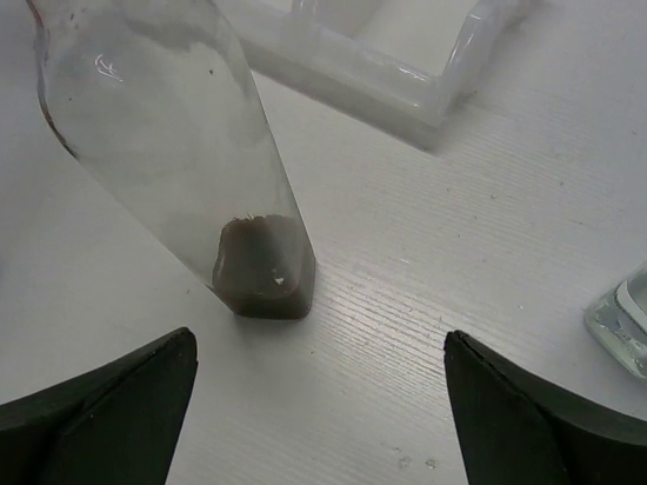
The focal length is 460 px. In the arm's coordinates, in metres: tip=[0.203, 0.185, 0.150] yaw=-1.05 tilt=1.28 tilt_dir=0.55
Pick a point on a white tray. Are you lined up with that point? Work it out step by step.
White tray: at (293, 46)
Where the gripper would land if lowered vertically: (352, 404)
Gap right in the picture ≈ -0.040 m
Gap up in the picture ≈ 0.258 m
Picture right, in the arm's axes = (cos(yaw), sin(yaw)) = (cos(-1.05), sin(-1.05)) = (0.498, -0.867)
Picture up, in the arm's axes = (-sin(yaw), cos(yaw)) = (0.867, 0.498)
Move = gap right · picture right + gap up · picture up = -0.040 · (0.498, -0.867) + 0.258 · (0.867, 0.498) = (0.204, 0.163) m
New position = tip + move = (0.203, 0.185) + (0.204, 0.163) = (0.407, 0.348) m
Length of the move = √(0.204² + 0.163²) = 0.261 m
Lined up (within 0.02 m)? 0.261 ≥ 0.02, so no
